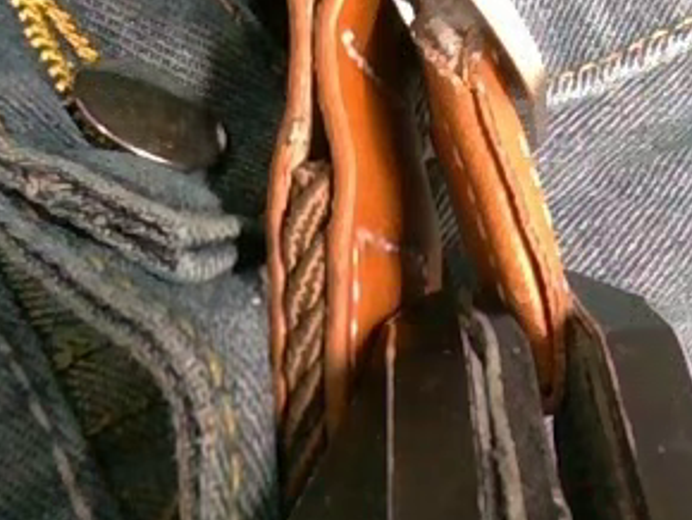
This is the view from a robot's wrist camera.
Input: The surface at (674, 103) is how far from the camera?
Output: That's 11.6 cm.
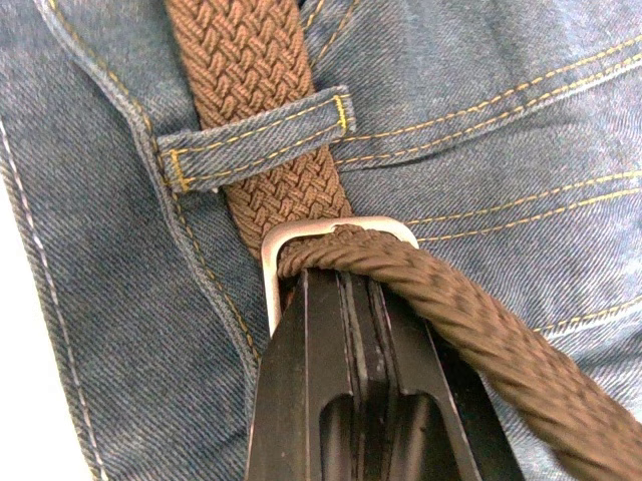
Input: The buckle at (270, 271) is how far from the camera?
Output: That's 8.5 cm.
